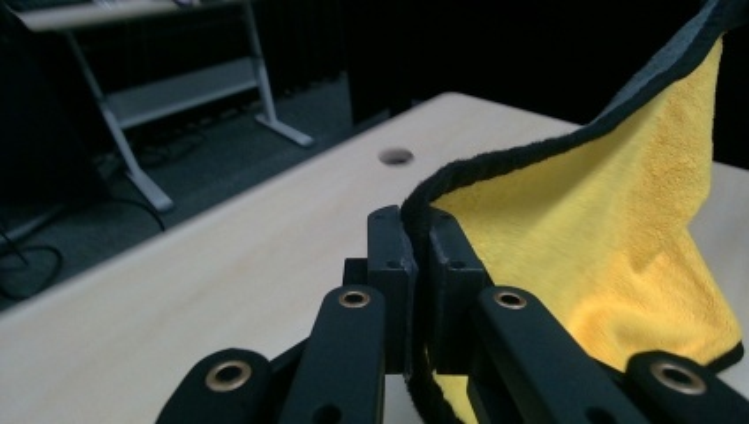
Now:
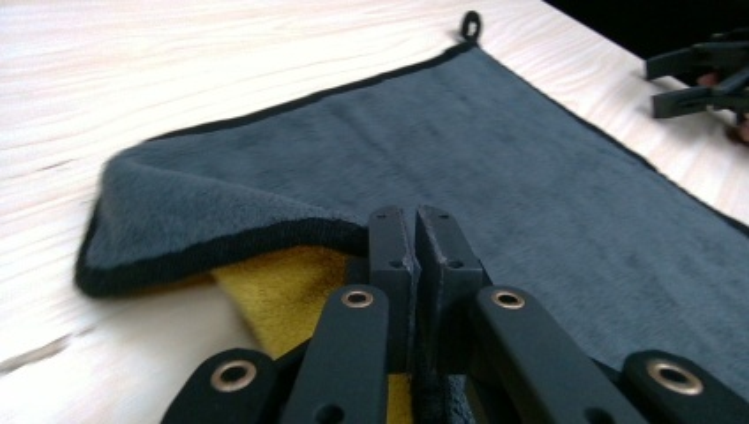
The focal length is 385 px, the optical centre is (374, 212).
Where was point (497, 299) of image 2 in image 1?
on the gripper
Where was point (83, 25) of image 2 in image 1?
[249, 293]
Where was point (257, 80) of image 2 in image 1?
hidden
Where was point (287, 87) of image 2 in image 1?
hidden
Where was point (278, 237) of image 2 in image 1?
out of view
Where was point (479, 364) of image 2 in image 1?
on the gripper
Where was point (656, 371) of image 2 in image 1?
on the gripper
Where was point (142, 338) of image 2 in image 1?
out of view
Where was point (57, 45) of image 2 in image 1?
[240, 316]
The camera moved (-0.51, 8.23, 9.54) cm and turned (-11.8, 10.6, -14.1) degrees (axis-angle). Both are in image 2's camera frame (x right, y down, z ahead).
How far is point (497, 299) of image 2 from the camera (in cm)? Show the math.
In image 1: it moves with the camera, so can't triangulate
Depth by eye: about 7.1 cm
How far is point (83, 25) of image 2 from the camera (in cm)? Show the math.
In image 1: (249, 293)
Lens distortion: small
With the camera's turn undone = (249, 293) rotated by (11.8, -10.6, 14.1) degrees = (159, 172)
Parallax in y = 172 - 25 = 147 px
Pixels from centre = 172 - 212 = -40 px
Depth = (focal length * move down - pixels from centre * move ahead) / parallax = (385 * 8.23 - (-40) * 9.54) / 147 = (3168.55 - (-381.6)) / 147 = 3550.15 / 147 = 24.2 cm
